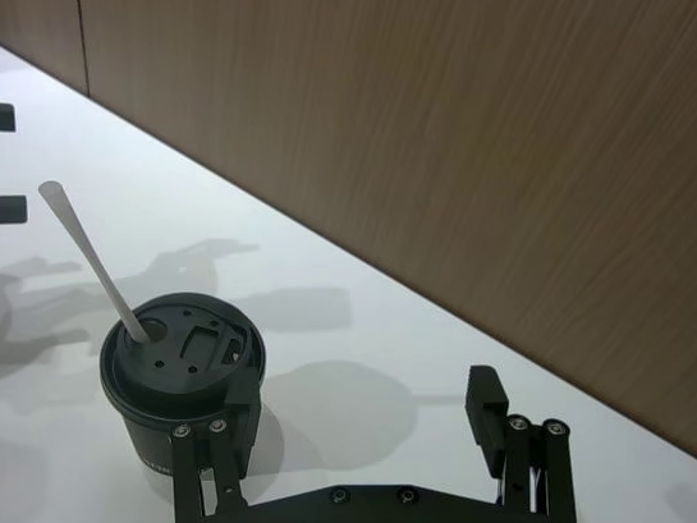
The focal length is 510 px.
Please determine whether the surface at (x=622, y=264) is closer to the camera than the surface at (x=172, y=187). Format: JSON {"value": true}
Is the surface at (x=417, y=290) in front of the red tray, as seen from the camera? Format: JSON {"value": null}
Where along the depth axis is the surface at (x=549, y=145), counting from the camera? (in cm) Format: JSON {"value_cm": 38.0}
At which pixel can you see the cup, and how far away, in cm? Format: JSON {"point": [183, 361], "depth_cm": 26.3}
